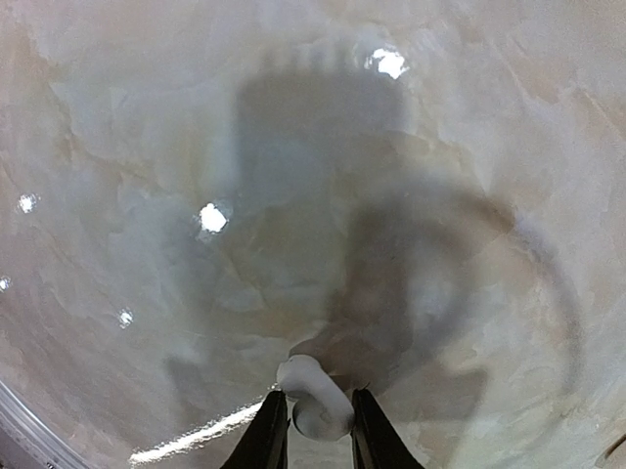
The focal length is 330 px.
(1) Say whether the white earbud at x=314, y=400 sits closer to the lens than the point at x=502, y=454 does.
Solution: yes
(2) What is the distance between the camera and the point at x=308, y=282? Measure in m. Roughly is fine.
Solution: Roughly 0.08 m from the viewpoint.
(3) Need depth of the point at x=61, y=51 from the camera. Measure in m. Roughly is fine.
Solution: Its depth is about 0.07 m.
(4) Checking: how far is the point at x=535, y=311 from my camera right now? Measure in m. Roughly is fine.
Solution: Looks like 0.08 m.
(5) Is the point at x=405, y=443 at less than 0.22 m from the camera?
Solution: yes
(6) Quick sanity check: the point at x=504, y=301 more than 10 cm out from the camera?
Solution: no
